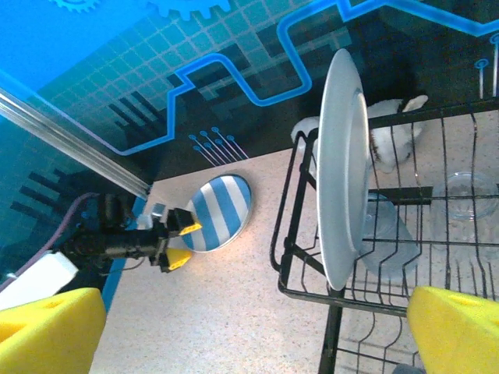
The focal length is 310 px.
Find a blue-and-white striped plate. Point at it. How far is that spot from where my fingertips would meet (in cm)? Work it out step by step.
Where the fingertips would meet: at (255, 303), depth ≈ 9.3 cm
Blue-and-white striped plate: at (222, 202), depth ≈ 73.5 cm
Forward = object depth - fingertip depth = 73.5 - 9.3 = 64.2 cm
Right of the fingertips ≈ -6.9 cm
Down from the fingertips ≈ -0.4 cm
Straight-line distance = √(forward² + right² + down²) = √(64.2² + (-6.9)² + (-0.4)²) = 64.6 cm
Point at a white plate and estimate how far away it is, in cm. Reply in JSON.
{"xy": [344, 157], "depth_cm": 20.5}
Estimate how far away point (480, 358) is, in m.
0.07
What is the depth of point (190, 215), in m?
0.65
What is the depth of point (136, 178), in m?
0.99
